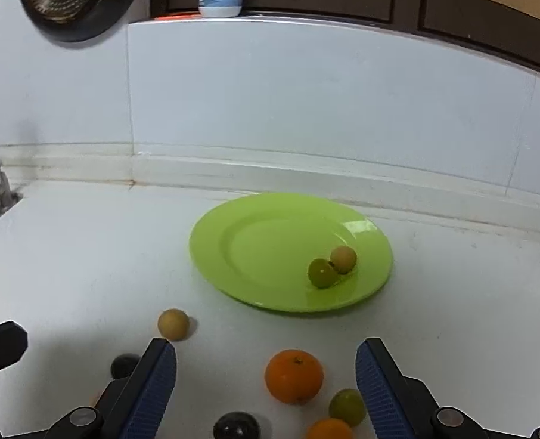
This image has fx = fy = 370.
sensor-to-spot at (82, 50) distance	45.5 cm
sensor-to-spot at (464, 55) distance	40.3 cm
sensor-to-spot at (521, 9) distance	40.6 cm
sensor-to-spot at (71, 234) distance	41.1 cm
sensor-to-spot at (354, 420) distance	21.2 cm
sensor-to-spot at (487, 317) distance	32.3 cm
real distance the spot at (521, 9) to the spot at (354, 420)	61.0 cm
